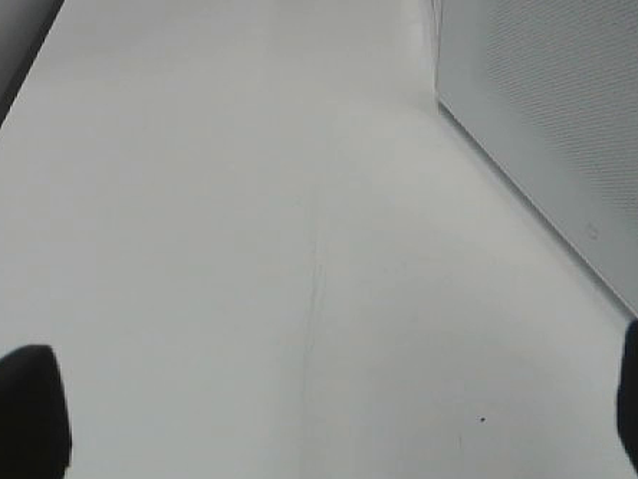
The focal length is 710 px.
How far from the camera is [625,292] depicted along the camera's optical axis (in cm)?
40.1

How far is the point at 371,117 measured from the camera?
1.747 ft

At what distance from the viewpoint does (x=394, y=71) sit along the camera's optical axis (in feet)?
1.86

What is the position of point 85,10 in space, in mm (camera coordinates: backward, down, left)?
(-660, -211, 215)

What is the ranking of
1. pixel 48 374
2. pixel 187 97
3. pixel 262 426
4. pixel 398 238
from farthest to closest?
pixel 187 97 > pixel 398 238 > pixel 262 426 > pixel 48 374

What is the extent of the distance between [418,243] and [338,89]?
16.7cm

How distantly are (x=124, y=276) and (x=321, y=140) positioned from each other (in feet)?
0.56

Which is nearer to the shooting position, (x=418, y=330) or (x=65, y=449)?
(x=65, y=449)

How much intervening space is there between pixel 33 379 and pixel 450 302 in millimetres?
333

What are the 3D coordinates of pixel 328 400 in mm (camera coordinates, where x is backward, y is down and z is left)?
(-388, 87, -5)

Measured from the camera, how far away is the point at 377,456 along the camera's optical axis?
0.37 metres

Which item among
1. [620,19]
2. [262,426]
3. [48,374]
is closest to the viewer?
[48,374]

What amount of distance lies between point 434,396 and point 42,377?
296 millimetres

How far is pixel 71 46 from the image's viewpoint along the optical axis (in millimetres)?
624

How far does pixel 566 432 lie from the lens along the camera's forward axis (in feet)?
1.20

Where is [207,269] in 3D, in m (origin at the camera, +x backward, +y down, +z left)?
(-0.453, 0.019, 0.070)

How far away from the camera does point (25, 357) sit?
4.45 inches

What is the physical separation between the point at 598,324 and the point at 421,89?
23.4 centimetres

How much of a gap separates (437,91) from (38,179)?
0.982 feet

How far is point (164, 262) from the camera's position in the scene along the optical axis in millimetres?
459

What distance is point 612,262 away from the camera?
0.40 metres

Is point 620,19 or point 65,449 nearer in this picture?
point 65,449

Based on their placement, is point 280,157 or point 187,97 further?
point 187,97
